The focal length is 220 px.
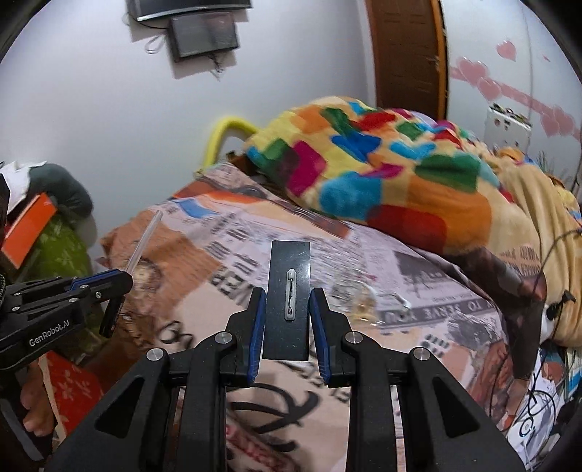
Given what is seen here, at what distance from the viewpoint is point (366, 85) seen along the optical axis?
208.6 centimetres

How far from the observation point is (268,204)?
1.655ft

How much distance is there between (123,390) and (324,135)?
0.723m

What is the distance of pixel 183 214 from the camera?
51.2cm

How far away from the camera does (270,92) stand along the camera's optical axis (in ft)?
4.348

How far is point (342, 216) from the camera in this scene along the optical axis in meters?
0.496

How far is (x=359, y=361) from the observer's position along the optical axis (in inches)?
2.59

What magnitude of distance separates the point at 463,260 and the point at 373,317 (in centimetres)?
21.8

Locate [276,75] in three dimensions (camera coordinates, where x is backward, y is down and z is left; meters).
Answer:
(-1.284, -1.180, 0.056)

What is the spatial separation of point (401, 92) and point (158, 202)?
8.718 ft

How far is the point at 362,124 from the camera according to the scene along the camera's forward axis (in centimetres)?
70.9

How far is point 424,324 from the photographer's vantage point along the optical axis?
24.5 cm

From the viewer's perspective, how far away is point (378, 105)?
223.9 centimetres

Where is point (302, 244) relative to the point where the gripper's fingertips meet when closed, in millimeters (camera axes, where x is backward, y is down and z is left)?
(-14, -34, -10)

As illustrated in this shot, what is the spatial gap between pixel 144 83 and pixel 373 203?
119.3 cm

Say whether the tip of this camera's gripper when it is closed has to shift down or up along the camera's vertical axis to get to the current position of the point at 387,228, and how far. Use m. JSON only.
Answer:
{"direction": "up", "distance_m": 0.062}

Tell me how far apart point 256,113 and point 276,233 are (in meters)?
1.256

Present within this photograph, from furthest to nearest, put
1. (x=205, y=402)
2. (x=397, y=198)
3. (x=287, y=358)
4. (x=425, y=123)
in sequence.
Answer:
(x=425, y=123) > (x=397, y=198) > (x=287, y=358) > (x=205, y=402)

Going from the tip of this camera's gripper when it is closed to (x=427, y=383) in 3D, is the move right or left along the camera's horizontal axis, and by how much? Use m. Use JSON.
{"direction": "right", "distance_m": 0.045}

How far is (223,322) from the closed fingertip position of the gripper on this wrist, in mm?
215

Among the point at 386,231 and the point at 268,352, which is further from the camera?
the point at 386,231

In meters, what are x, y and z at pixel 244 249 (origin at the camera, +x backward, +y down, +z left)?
(-0.414, 0.016, 0.073)

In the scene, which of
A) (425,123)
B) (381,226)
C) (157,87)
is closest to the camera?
(381,226)

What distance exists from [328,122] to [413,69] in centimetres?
214.2

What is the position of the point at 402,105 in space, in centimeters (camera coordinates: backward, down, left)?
(-199.3, -157.9, -137.9)

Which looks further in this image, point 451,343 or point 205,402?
point 451,343

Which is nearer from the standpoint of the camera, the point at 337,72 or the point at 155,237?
the point at 155,237
